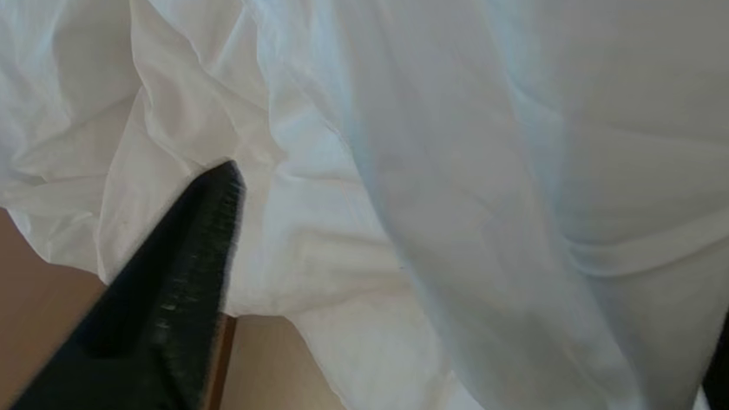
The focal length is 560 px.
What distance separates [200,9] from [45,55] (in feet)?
0.614

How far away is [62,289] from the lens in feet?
5.808

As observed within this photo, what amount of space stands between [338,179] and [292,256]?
85mm

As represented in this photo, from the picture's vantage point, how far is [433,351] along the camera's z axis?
0.280 metres

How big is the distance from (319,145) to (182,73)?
199 mm

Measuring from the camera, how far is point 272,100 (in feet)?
1.048

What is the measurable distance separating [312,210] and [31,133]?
1.113 feet

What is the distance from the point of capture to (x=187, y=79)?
16.53 inches

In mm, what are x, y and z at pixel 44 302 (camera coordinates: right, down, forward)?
(-974, 299, 1761)

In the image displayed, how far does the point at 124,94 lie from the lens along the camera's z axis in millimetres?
474

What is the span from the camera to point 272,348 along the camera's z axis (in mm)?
1895

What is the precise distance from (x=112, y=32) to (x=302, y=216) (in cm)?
24.6

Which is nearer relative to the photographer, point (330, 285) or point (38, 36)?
point (330, 285)

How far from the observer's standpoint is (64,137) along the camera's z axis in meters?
0.491

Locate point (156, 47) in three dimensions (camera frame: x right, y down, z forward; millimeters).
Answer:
(-155, -118, 430)

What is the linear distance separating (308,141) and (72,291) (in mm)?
1768

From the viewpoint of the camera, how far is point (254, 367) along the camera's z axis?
202.0cm

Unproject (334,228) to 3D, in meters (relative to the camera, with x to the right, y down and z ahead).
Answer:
(-0.015, 0.011, 0.275)

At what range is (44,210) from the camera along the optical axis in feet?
1.686
